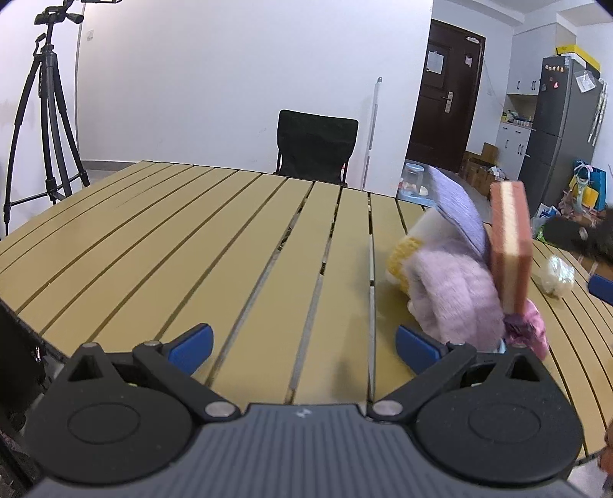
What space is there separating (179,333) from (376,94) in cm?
167.1

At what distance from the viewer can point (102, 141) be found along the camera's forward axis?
74.76 inches

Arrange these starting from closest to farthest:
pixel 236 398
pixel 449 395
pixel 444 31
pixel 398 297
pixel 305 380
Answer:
1. pixel 449 395
2. pixel 236 398
3. pixel 305 380
4. pixel 398 297
5. pixel 444 31

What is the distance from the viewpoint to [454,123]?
324.5 centimetres

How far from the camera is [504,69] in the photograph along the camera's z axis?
262.0 centimetres

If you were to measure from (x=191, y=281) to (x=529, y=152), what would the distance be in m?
3.176

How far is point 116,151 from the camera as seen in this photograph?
1.926 metres

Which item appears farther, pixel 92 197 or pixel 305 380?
pixel 92 197

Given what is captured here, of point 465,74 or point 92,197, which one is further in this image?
point 465,74

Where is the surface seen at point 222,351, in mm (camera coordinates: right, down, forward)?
(-67, 76, 213)

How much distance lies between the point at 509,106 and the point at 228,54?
371.1 centimetres

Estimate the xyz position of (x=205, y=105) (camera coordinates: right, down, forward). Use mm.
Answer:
(-671, -1007, 1642)

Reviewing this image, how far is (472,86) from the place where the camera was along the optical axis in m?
2.912

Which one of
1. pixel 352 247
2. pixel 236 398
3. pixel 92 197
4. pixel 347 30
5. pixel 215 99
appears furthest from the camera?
pixel 215 99

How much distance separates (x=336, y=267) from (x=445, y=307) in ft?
0.573

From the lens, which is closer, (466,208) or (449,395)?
(449,395)

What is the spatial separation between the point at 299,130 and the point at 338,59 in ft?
2.114

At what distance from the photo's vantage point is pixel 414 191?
1.757 meters

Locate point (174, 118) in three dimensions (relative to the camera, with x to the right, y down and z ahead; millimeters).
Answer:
(-933, -983, 1716)

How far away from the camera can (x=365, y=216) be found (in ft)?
1.570

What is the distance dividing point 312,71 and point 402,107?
0.567m

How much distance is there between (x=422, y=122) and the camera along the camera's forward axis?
11.004 feet

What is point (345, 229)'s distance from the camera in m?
0.426
